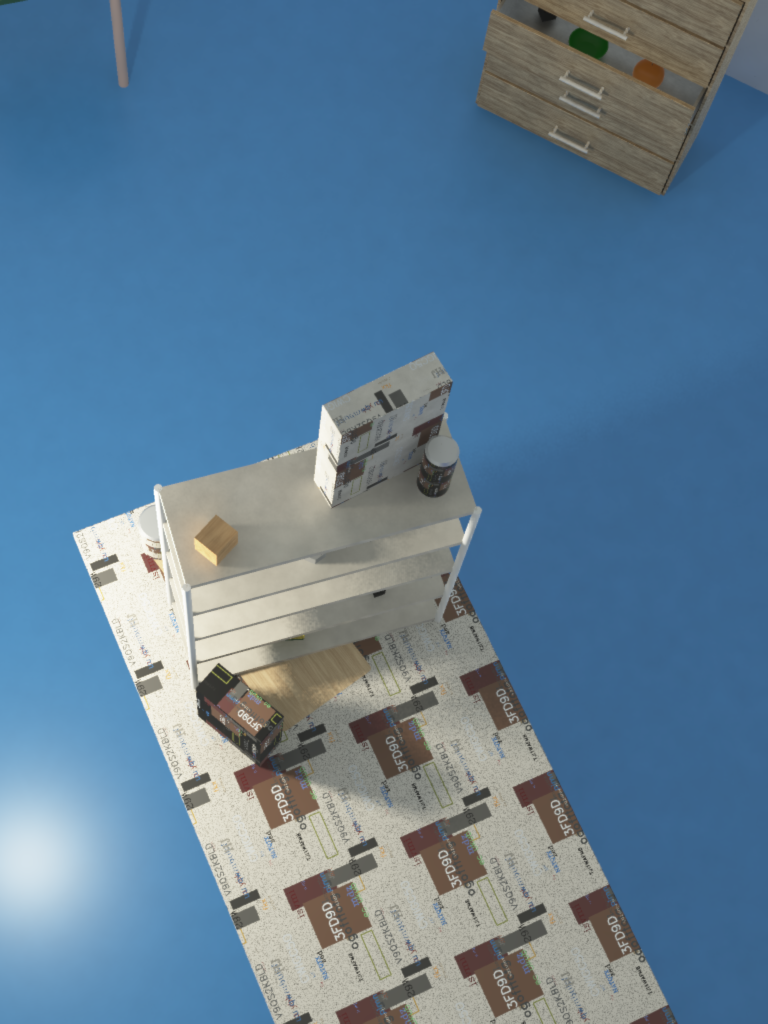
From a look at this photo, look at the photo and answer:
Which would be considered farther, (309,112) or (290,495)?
(309,112)

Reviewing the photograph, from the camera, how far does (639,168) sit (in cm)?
448.0

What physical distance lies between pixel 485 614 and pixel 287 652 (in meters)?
1.07

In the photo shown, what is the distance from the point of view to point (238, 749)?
9.877 feet

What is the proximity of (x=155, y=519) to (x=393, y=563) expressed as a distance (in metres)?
0.48

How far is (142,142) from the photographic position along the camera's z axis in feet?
14.68

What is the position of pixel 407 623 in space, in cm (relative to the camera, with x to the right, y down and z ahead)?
(4.5, 21.2, 311.6)

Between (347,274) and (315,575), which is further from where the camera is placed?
(347,274)

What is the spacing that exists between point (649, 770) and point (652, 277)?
1357mm

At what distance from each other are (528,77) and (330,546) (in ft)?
7.32

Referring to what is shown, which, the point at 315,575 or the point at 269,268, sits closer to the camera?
the point at 315,575

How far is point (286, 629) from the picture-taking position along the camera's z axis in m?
2.95

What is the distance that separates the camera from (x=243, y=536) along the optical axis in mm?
2566

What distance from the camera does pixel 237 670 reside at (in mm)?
3054

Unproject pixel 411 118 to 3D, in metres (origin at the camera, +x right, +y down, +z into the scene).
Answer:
(0.077, -1.096, 4.574)

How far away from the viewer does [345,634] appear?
3.10m

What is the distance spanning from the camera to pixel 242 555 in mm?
2554
